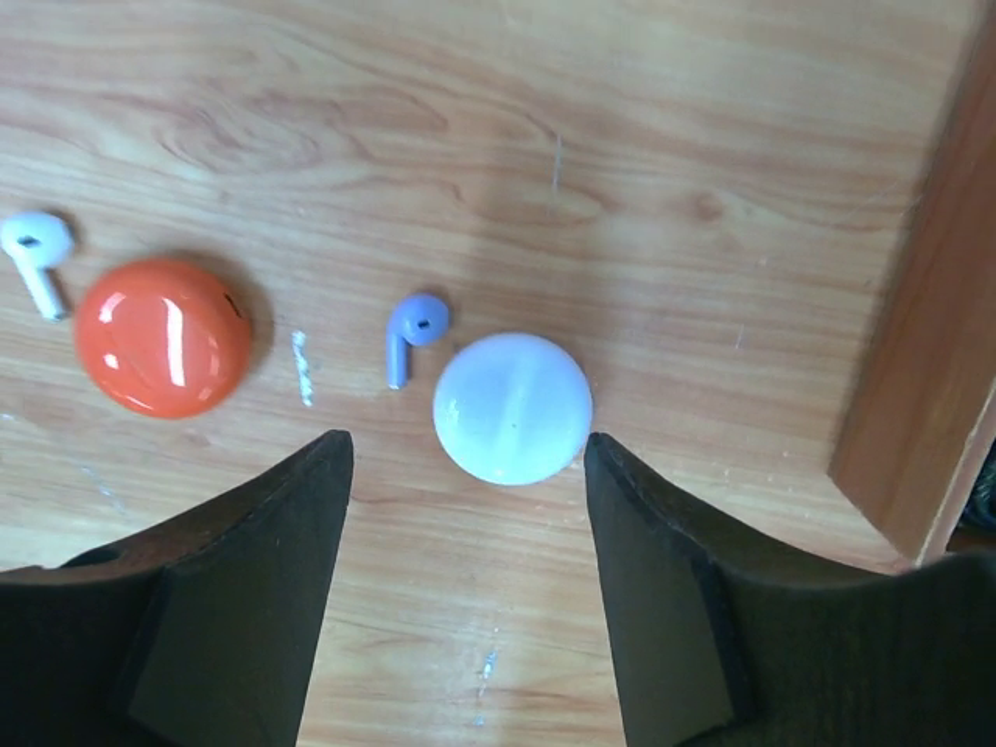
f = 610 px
### What's the sideways correction so the jaws line up with the white earbud located at 36,240, in cm?
12.7 to the left

### How far in front of the tool tip does the white earbud located at 36,240 sit along the approach axis, ignoring sideways offset, in cm? Just the number.
6.0

